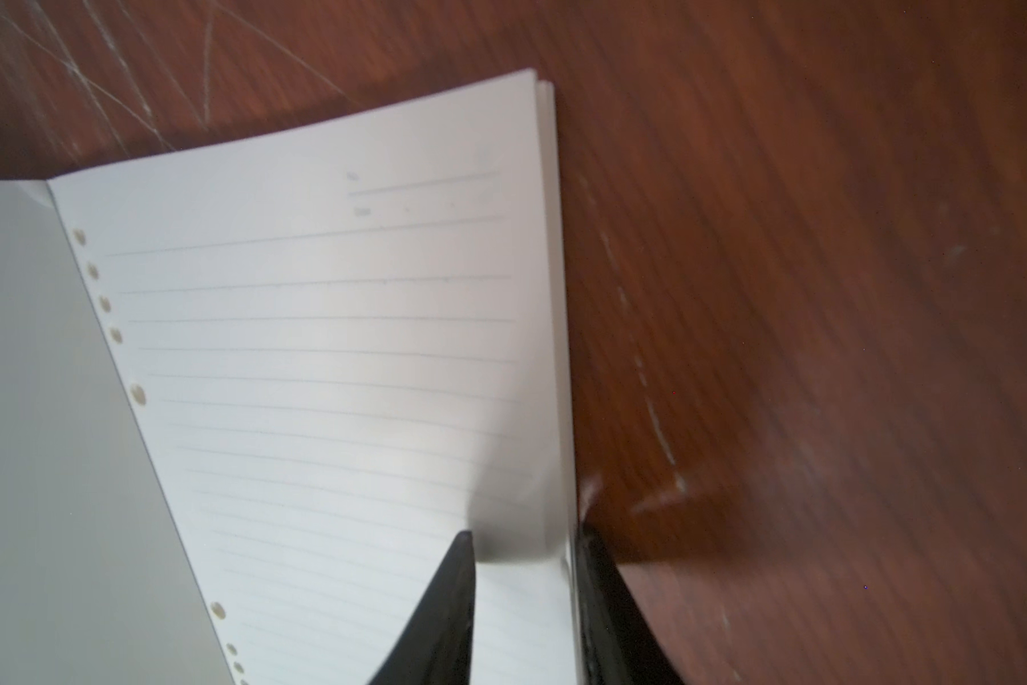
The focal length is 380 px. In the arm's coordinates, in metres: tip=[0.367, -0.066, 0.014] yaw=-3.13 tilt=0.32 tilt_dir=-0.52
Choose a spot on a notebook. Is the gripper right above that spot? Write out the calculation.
Notebook: at (326, 357)
Going straight down, the gripper lands at: (538, 550)
Offset right in the picture ≈ -0.056 m
Offset up in the picture ≈ 0.044 m
Picture right, in the arm's axes = (cos(yaw), sin(yaw)) = (cos(-3.13), sin(-3.13)) = (-1.000, -0.012)
Picture up, in the arm's axes = (-sin(yaw), cos(yaw)) = (0.012, -1.000)
Move = offset right × picture right + offset up × picture up = -0.056 × (-1.000, -0.012) + 0.044 × (0.012, -1.000) = (0.057, -0.043) m
New position = tip + move = (0.367, -0.066) + (0.057, -0.043) = (0.424, -0.109) m
Distance to move = √(0.057² + (-0.043)²) = 0.071 m
Lined up (within 0.02 m)? 0.071 ≥ 0.02, so no
